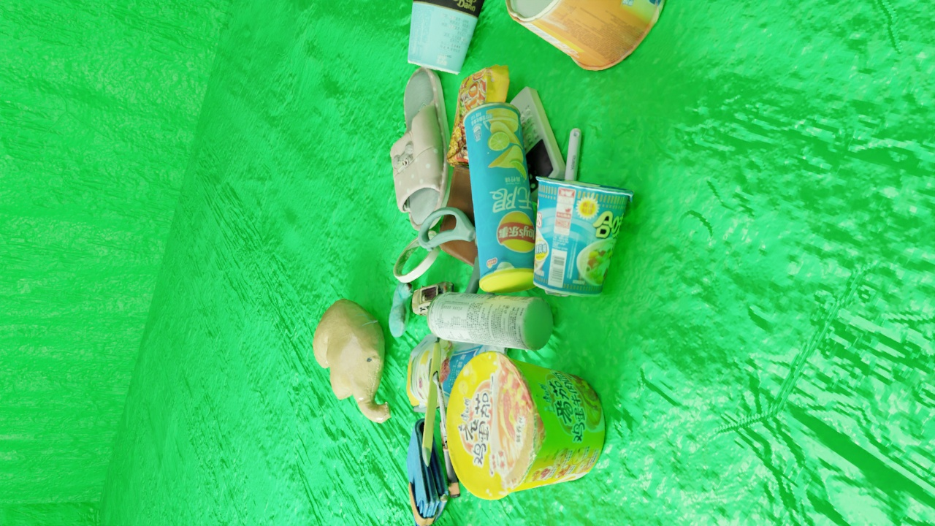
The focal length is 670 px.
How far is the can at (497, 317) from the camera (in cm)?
76.6
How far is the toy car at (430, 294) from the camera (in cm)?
92.6
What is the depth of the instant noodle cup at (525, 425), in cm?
66.7
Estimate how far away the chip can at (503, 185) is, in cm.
76.3
